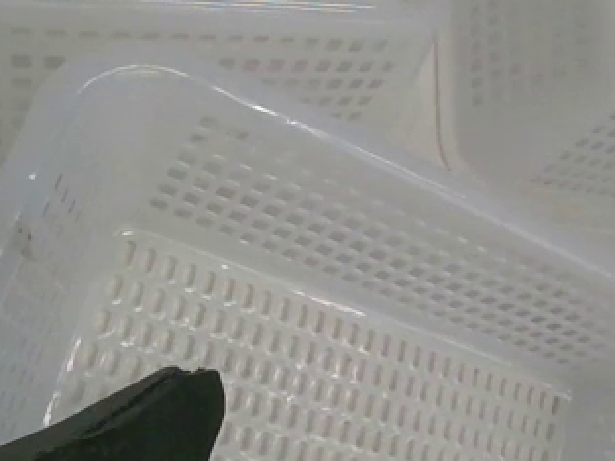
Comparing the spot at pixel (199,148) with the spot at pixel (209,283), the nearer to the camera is the spot at pixel (199,148).
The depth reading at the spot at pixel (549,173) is 44 cm.
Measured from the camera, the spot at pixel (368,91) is 36 cm away.
